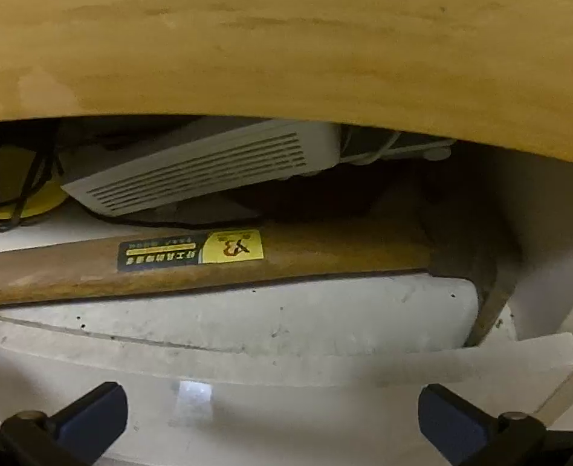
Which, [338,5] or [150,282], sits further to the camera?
[150,282]

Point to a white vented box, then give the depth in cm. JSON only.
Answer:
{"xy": [214, 168], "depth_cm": 20.6}

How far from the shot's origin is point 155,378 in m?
0.180

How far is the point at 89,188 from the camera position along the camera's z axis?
0.225 meters

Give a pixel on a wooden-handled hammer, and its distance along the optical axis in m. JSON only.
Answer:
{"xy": [154, 268], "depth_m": 0.189}

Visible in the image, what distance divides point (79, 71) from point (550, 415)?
0.208 meters

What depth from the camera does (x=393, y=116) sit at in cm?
9.2

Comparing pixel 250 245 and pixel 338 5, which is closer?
pixel 338 5

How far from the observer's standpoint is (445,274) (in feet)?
0.702

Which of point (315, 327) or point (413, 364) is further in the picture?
point (315, 327)

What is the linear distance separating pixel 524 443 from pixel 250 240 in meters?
0.147

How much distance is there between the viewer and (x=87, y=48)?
0.279ft

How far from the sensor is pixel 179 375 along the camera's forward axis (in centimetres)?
17.8

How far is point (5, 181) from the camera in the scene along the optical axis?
21.8 centimetres

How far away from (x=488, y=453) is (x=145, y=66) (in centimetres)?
10.3

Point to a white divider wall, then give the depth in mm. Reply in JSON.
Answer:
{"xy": [571, 259], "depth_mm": 156}

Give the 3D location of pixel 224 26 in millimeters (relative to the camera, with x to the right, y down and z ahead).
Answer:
(-12, -41, 81)

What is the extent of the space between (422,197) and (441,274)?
0.044 m

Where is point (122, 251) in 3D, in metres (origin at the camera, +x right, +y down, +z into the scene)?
(-0.073, 0.007, 0.192)

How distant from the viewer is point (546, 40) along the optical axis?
0.073 meters
